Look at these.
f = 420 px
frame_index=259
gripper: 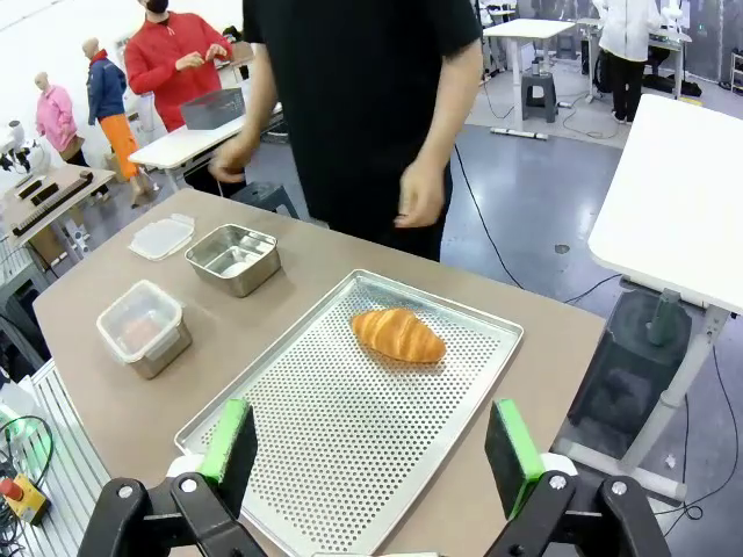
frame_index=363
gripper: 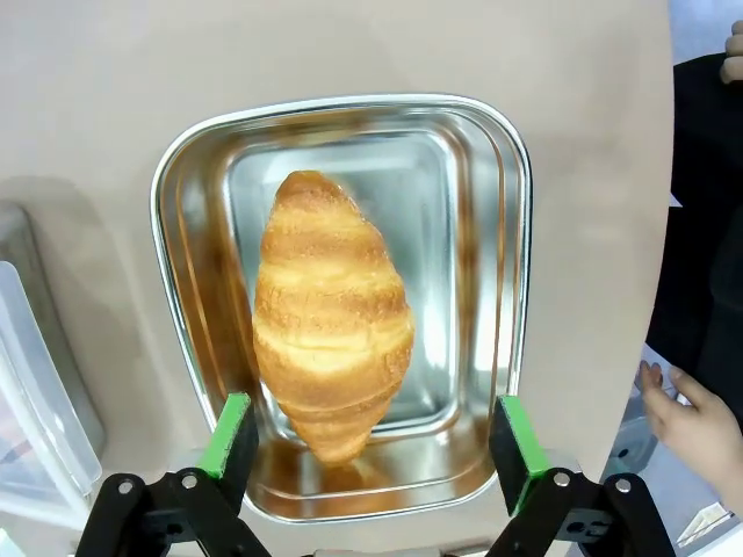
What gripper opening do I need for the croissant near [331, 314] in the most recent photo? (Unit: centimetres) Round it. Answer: Close to 7 cm.
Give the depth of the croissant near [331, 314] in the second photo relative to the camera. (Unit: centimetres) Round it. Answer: Maybe 15 cm.
